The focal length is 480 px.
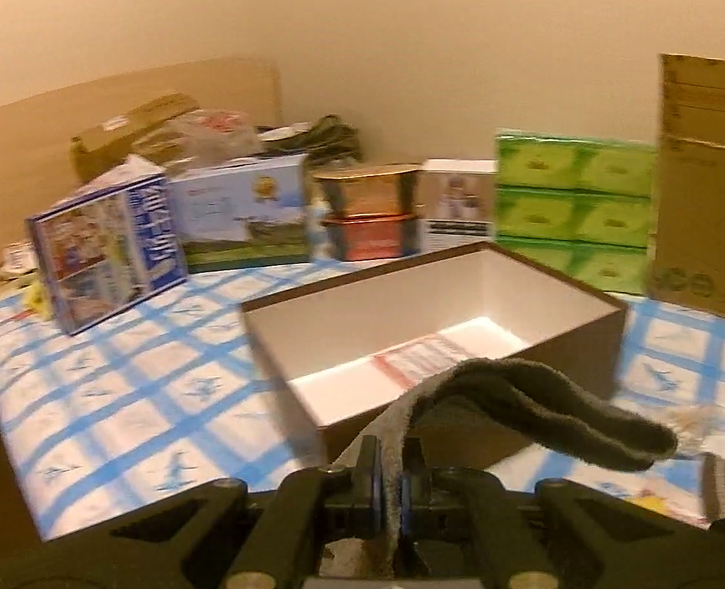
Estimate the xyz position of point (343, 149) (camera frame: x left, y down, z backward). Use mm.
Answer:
(66, -488, -1569)

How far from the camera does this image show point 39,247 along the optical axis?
2.231ft

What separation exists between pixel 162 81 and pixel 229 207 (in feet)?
3.105

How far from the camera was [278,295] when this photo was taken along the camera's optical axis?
1.728ft

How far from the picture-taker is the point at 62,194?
1.300 metres

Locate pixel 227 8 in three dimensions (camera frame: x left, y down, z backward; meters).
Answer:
(0.549, -1.148, -1.634)

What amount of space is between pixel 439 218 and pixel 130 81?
1.249m

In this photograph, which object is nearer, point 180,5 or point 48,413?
point 48,413

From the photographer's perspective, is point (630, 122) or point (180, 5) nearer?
point (630, 122)

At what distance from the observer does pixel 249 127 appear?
4.461ft

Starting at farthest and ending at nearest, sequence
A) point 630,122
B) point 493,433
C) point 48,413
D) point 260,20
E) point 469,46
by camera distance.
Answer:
1. point 260,20
2. point 469,46
3. point 630,122
4. point 48,413
5. point 493,433

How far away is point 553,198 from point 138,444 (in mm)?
678

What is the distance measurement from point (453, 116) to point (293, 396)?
4.142 ft

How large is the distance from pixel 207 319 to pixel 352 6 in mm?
1282

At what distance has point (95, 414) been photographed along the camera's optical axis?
0.534m

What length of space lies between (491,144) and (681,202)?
820 millimetres

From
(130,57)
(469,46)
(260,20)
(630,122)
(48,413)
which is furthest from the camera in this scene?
(260,20)

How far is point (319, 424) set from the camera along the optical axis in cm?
31.5

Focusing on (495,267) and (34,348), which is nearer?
(495,267)

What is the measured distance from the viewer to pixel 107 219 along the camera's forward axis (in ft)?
2.526

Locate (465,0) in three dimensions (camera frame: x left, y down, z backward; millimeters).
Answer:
(-286, -876, -1213)

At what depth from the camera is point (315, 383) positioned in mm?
565

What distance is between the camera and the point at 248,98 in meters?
1.791
